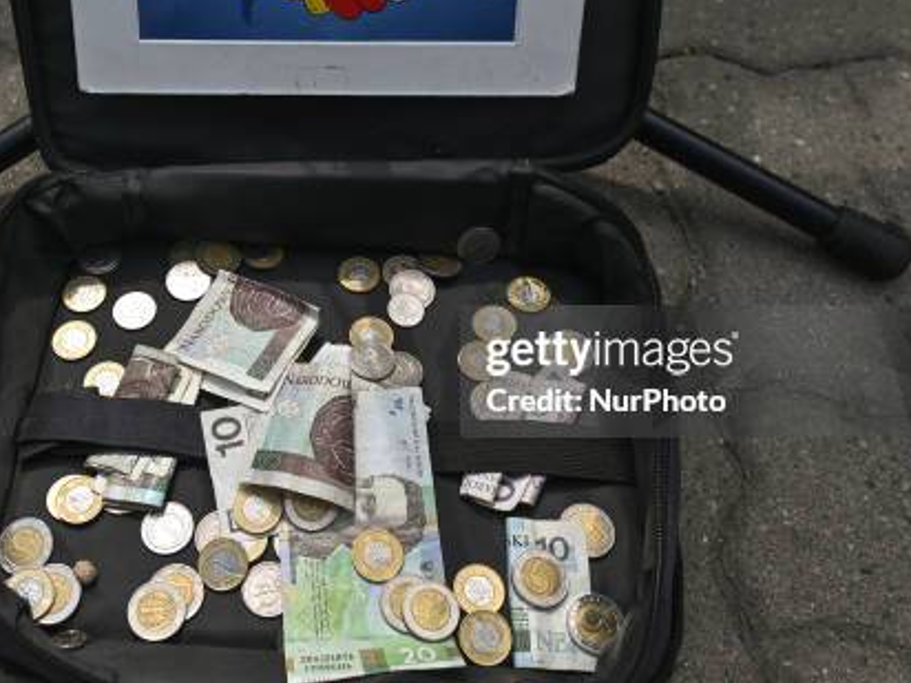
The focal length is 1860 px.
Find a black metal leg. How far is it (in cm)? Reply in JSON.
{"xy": [786, 200], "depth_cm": 94.1}
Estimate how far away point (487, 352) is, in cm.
87.7
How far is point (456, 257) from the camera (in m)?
0.904
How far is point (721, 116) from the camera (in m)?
1.030
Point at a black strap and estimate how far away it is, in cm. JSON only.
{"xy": [186, 438], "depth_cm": 83.9}
